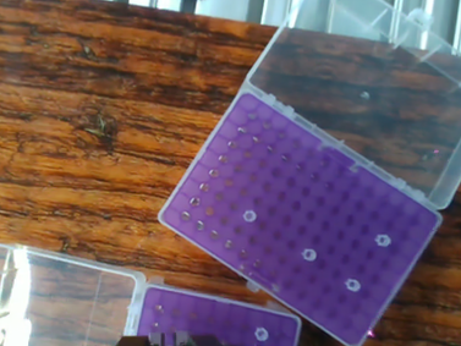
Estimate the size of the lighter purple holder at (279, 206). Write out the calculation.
Physical size ≈ 12.2 cm
Edge pixels: (199, 152), (401, 284)
Apparent size = √((401 − 199)² + (284 − 152)²) = 241 px
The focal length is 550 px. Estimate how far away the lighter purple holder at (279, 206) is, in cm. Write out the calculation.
Depth = focal length × physical size ÷ apparent size = 550 × 12.2 ÷ 241 = 27.8 cm
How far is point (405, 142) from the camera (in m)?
0.327
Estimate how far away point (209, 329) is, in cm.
27.8
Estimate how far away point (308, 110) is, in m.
0.327
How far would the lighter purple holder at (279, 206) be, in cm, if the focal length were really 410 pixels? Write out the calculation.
Depth = focal length × physical size ÷ apparent size = 410 × 12.2 ÷ 241 = 20.8 cm
